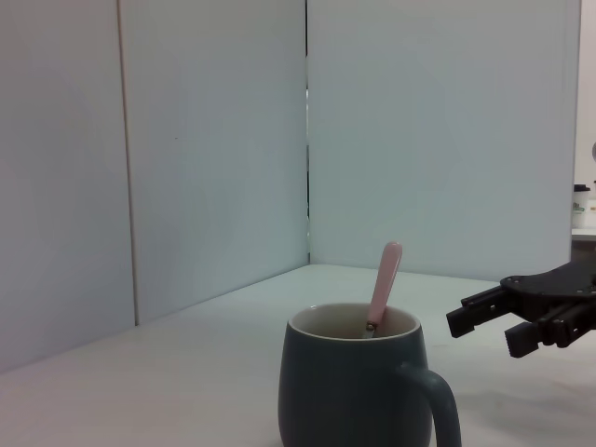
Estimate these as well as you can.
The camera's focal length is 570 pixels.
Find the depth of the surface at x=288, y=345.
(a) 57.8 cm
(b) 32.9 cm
b
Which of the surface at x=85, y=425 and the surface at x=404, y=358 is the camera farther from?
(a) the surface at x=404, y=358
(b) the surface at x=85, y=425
b
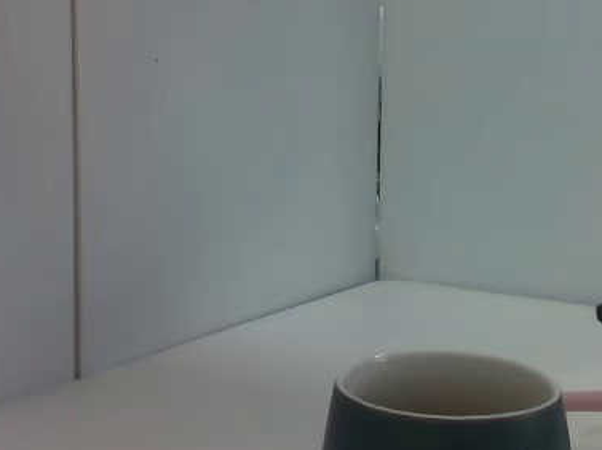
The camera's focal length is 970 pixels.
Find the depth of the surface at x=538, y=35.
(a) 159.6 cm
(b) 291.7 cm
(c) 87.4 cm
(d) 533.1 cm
c
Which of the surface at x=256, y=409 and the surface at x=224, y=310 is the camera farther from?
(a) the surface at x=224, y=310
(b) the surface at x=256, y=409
a
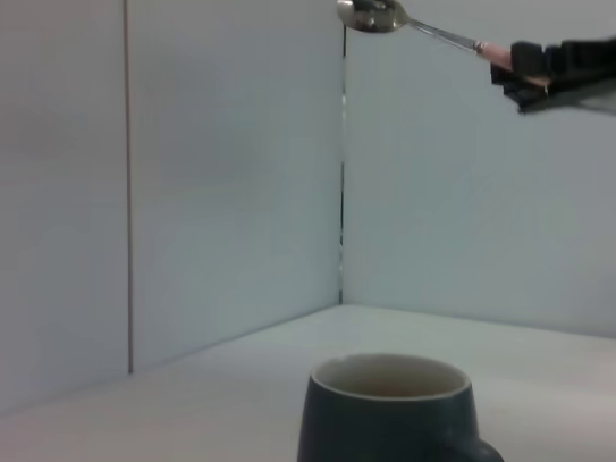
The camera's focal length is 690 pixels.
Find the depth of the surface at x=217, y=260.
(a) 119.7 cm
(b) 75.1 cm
b
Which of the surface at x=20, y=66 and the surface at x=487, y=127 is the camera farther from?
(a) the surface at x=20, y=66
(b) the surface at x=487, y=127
b
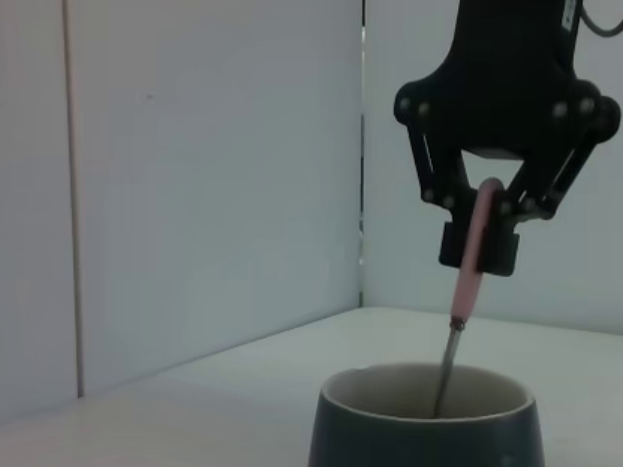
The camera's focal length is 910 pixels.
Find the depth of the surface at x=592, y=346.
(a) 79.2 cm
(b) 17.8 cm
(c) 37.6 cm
a
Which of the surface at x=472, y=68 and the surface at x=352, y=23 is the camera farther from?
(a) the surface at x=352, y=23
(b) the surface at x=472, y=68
a
